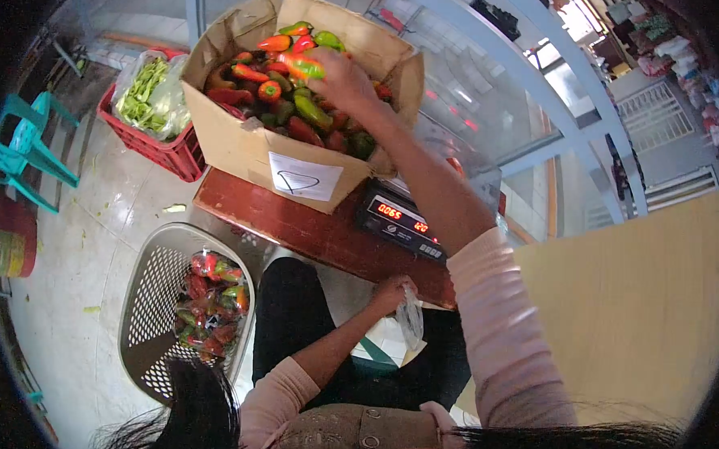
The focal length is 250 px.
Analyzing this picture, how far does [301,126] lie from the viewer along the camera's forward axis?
36.2 centimetres

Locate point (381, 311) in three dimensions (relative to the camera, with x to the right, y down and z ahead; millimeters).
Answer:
(41, 168, 458)

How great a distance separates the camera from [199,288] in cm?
68.7

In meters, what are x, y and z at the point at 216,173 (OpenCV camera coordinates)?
(-0.312, -0.109, 0.468)

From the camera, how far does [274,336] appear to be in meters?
0.432

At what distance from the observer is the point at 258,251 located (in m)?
0.868

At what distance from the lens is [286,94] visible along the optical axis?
1.301ft

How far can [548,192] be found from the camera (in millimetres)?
1535

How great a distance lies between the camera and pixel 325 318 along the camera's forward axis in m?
0.474

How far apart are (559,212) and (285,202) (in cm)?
200.6

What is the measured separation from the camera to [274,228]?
0.500 meters

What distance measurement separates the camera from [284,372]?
332mm

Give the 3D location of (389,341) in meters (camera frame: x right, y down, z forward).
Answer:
(0.118, 0.472, 0.919)
